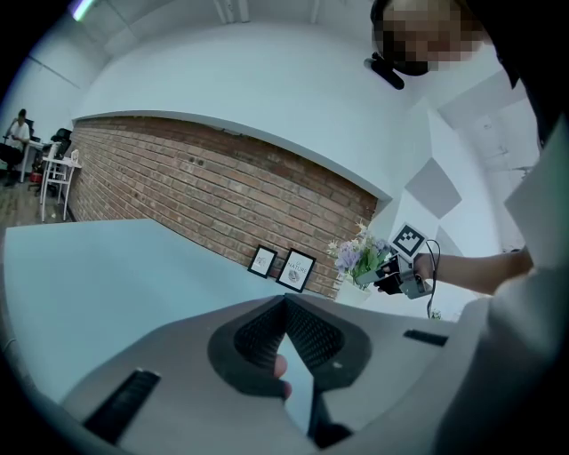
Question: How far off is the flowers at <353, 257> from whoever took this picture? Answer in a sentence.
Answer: In this image, the depth of the flowers at <353, 257> is roughly 0.308 m.

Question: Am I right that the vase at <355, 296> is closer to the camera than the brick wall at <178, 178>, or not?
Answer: Yes

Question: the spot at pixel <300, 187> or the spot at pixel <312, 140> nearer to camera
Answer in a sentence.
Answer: Of the two, the spot at pixel <300, 187> and the spot at pixel <312, 140>, the one nearest the camera is the spot at pixel <312, 140>.

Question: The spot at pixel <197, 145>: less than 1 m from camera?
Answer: Yes

